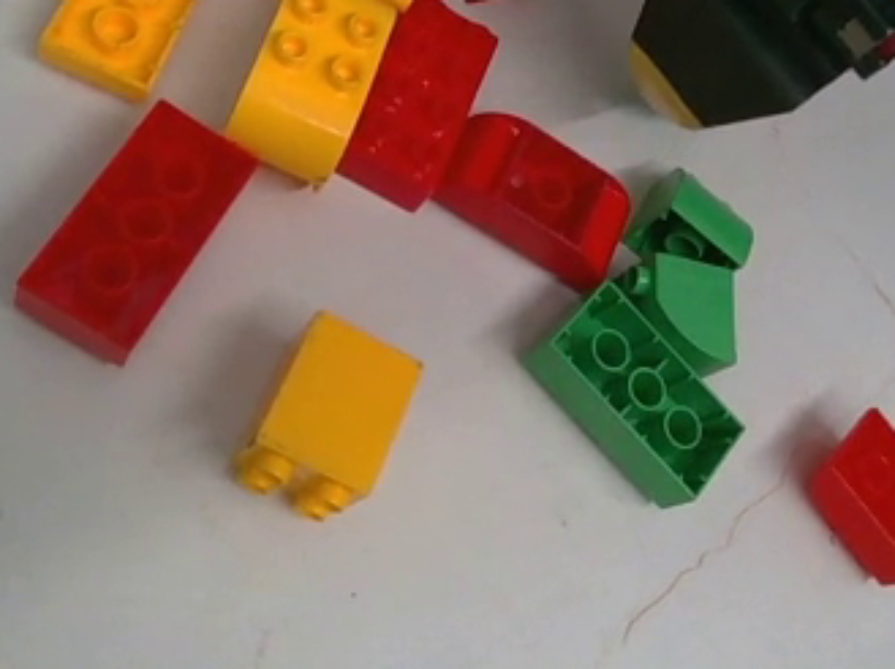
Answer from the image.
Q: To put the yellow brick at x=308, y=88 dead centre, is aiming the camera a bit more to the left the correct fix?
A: Yes.
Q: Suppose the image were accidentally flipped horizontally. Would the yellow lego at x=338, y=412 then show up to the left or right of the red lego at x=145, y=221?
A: Left.
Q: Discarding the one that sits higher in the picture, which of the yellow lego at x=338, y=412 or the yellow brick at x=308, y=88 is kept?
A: The yellow lego.
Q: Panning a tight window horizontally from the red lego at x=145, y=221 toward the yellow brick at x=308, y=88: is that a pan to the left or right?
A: Right.
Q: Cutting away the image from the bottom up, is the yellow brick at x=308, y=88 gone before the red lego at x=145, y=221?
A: No.
